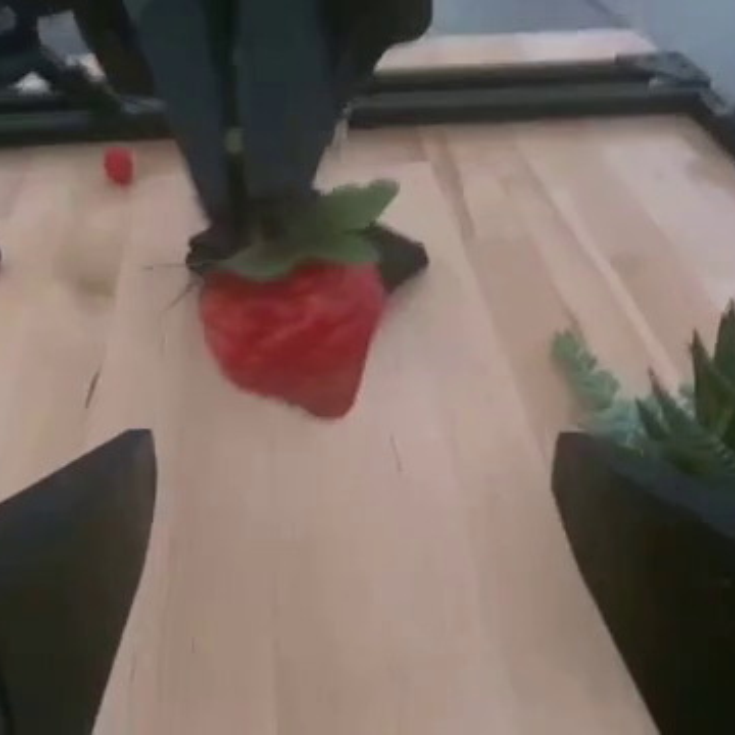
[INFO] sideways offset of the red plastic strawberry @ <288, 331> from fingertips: 9 millimetres left.
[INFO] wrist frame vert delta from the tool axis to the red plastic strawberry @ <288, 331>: 20 millimetres up.
